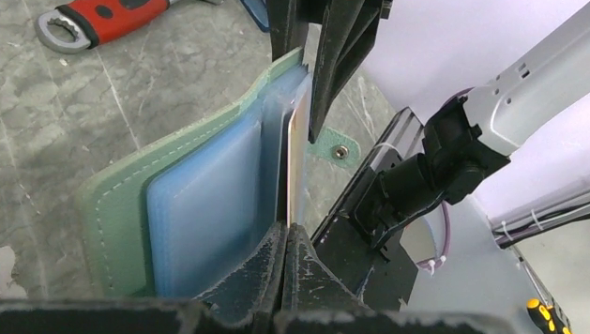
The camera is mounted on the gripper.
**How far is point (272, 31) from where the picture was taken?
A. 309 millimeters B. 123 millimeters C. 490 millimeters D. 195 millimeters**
D

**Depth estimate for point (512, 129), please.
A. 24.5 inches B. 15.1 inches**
B

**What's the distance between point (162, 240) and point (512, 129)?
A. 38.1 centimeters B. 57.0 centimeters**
A

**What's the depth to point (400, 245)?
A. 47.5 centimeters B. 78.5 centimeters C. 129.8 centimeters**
A

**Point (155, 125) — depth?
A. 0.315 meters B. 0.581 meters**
A

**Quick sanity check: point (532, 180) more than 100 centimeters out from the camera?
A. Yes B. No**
B

